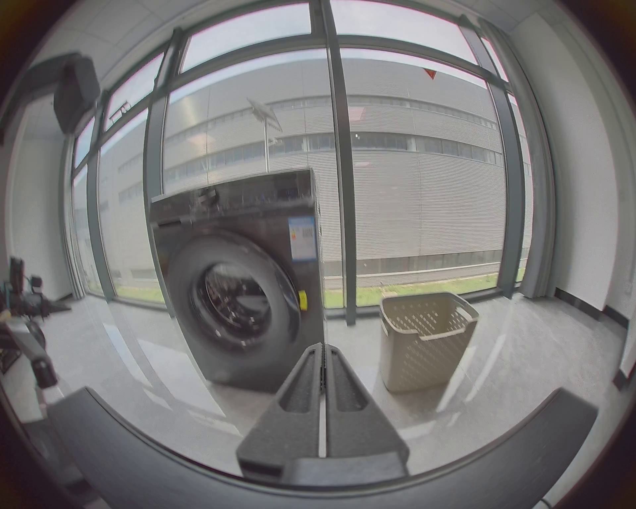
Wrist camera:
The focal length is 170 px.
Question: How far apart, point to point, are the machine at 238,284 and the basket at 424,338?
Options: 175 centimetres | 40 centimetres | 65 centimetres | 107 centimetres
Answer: 65 centimetres

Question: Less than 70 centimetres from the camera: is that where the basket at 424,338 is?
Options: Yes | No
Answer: Yes

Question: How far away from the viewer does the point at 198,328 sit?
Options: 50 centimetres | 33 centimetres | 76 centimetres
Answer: 50 centimetres

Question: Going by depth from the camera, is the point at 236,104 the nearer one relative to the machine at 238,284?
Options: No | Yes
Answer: No

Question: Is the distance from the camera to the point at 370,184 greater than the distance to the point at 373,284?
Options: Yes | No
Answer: No

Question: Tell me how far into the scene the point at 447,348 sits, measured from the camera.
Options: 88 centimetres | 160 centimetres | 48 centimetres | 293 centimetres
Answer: 48 centimetres

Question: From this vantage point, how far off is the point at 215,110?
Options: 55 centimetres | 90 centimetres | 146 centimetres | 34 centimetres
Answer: 90 centimetres

